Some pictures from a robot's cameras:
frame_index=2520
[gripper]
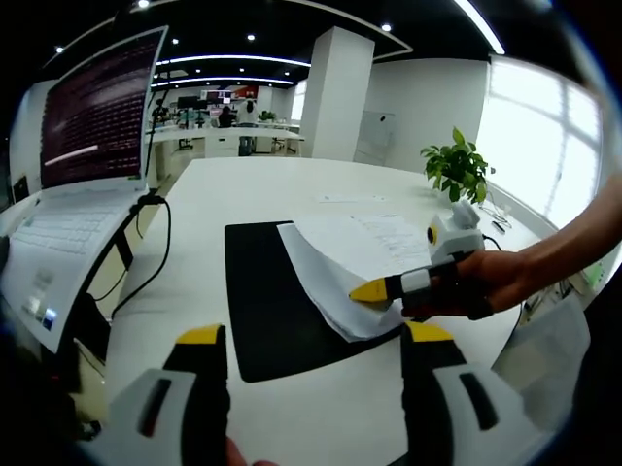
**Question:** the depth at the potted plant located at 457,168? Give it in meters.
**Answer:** 0.76

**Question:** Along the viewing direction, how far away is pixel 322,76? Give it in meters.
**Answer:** 2.28

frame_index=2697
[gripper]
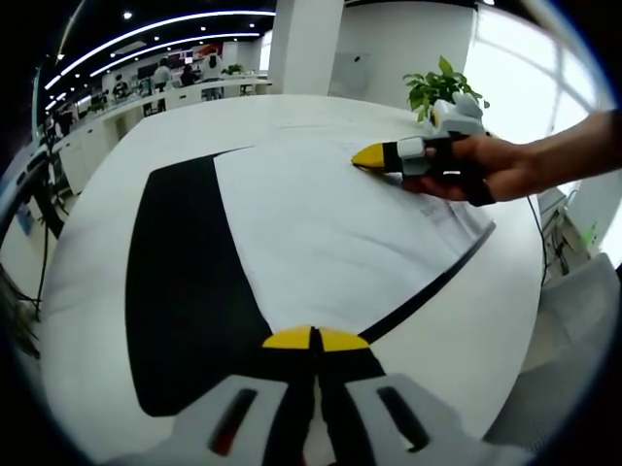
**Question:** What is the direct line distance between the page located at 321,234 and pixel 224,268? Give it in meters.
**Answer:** 0.09

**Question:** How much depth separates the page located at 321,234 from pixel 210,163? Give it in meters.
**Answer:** 0.08

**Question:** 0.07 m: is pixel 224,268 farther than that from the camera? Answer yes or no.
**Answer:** Yes.

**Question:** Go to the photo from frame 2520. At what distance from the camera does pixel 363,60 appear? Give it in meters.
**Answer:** 2.20

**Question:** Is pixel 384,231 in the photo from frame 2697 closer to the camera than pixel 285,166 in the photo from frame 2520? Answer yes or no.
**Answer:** Yes.

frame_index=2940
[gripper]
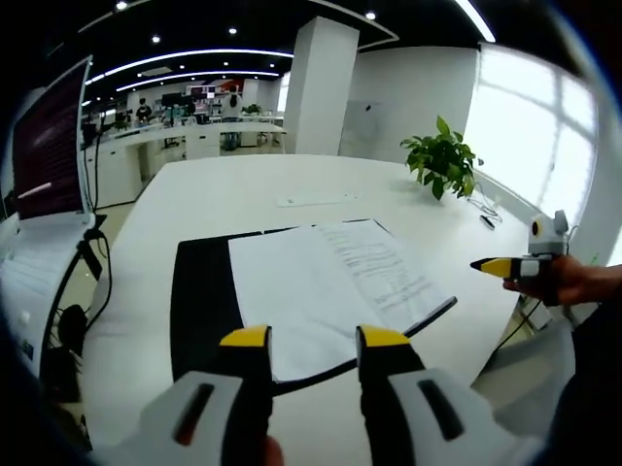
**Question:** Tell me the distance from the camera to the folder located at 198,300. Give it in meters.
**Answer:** 0.27

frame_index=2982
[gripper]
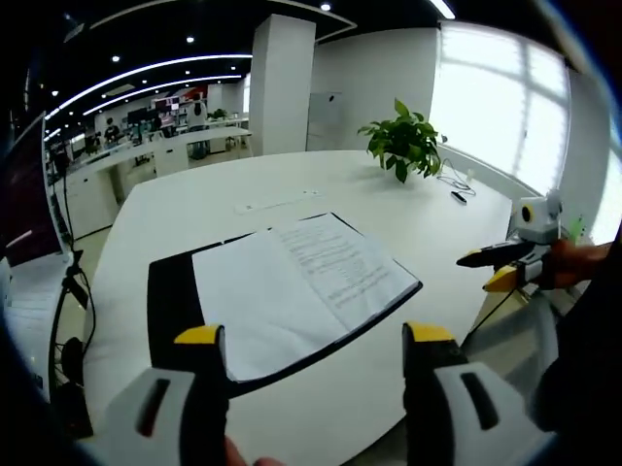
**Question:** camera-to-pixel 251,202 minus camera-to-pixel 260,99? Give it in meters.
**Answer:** -1.73

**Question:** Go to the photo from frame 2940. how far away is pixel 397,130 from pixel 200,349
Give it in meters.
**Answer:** 3.24

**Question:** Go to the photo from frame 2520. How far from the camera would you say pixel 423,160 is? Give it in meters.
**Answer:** 2.53

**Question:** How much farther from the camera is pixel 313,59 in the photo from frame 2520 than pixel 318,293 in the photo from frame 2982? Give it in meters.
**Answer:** 2.08

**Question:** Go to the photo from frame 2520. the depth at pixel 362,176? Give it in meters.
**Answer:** 0.97

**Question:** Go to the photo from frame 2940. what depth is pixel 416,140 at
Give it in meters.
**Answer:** 0.84

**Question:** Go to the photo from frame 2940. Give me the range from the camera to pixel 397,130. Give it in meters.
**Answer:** 2.59

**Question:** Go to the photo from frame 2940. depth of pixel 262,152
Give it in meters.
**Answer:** 4.17

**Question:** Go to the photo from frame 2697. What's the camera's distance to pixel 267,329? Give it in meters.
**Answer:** 0.12

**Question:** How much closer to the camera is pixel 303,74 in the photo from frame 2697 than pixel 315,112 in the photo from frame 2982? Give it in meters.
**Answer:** 1.06

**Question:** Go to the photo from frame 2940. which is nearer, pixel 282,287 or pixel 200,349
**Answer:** pixel 200,349

